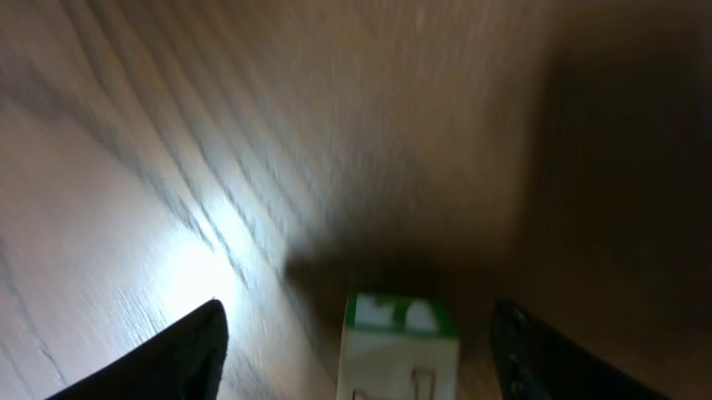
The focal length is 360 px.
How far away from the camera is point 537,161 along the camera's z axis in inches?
4.44

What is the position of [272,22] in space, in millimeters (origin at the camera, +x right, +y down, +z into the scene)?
(-26, -56, 115)

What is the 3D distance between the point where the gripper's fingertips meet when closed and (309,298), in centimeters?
2.9

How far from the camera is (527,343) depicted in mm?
78

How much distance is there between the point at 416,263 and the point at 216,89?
8.6 cm

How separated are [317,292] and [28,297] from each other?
103mm

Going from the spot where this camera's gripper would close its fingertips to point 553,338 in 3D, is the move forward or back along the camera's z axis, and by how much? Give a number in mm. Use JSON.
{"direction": "back", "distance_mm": 21}

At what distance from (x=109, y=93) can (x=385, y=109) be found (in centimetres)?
9.2

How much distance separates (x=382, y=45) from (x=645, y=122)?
0.279 ft

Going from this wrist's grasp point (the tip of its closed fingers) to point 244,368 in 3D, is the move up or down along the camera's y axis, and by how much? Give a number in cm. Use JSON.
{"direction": "down", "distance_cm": 2.3}

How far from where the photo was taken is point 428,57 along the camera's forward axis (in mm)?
113

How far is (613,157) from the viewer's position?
4.39 inches

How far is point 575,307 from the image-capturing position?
11.5 cm

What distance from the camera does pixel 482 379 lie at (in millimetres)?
118

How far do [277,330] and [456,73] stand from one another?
10.2cm

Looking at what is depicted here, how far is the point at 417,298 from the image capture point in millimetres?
117

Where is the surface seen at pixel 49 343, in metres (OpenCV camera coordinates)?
(-0.107, 0.052, 0.127)

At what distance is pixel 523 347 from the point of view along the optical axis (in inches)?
3.14

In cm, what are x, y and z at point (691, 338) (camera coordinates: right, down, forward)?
(10.7, 4.4, 11.4)

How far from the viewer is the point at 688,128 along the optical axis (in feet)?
0.360

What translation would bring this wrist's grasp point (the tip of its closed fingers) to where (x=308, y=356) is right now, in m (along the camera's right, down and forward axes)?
(-0.015, 0.018, 0.027)

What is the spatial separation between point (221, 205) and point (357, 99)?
56 millimetres
